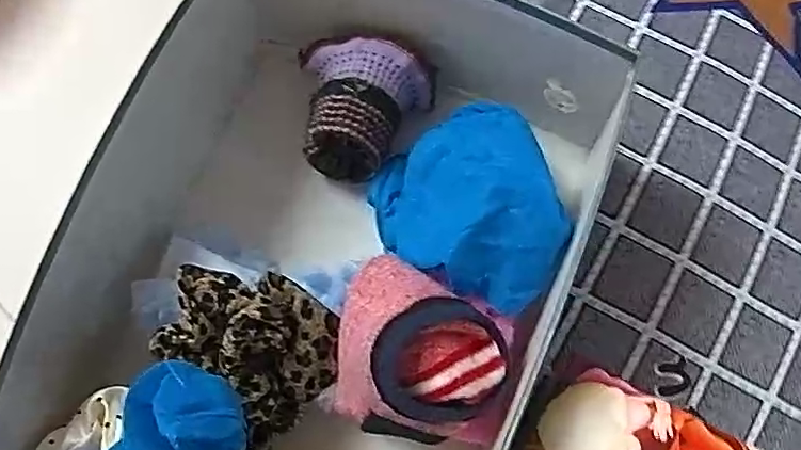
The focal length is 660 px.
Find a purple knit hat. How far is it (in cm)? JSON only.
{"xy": [358, 93], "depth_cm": 29.4}
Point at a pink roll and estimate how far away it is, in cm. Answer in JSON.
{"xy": [417, 344], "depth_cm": 24.2}
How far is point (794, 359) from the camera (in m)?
0.308
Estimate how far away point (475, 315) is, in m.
0.253
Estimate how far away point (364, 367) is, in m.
0.247
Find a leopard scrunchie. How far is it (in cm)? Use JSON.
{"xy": [244, 338], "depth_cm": 25.8}
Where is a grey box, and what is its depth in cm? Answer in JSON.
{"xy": [77, 243], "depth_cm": 25.2}
